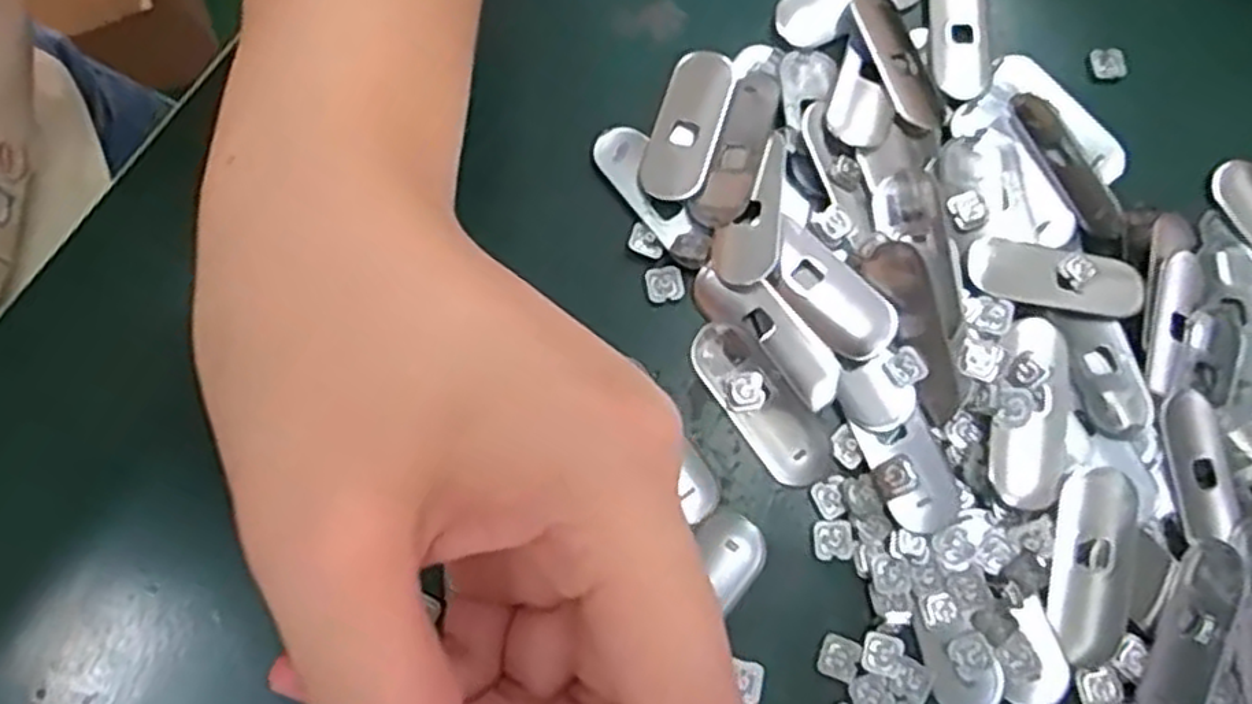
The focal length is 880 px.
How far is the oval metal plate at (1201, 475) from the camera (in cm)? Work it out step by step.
Edge pixels: (1186, 389), (1225, 542)
Physical size ≈ 4.2 cm
Size in pixels = √((1225 − 1186)² + (542 − 389)²) = 158 px
Distance from the camera = focal length × physical size ÷ size in pixels = 880 × 4.2 ÷ 158 = 23.4 cm
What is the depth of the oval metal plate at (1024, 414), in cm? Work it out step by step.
Edge pixels: (1040, 317), (1021, 511)
Physical size ≈ 5.1 cm
Size in pixels = √((1040 − 1021)² + (511 − 317)²) = 195 px
Distance from the camera = focal length × physical size ÷ size in pixels = 880 × 5.1 ÷ 195 = 23.0 cm
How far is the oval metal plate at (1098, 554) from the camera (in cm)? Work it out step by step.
Edge pixels: (1104, 466), (1082, 667)
Physical size ≈ 5.2 cm
Size in pixels = √((1104 − 1082)² + (667 − 466)²) = 202 px
Distance from the camera = focal length × physical size ÷ size in pixels = 880 × 5.2 ÷ 202 = 22.7 cm
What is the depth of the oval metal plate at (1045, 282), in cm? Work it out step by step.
Edge pixels: (966, 263), (1145, 294)
Physical size ≈ 5.1 cm
Size in pixels = √((1145 − 966)² + (294 − 263)²) = 182 px
Distance from the camera = focal length × physical size ÷ size in pixels = 880 × 5.1 ÷ 182 = 24.7 cm
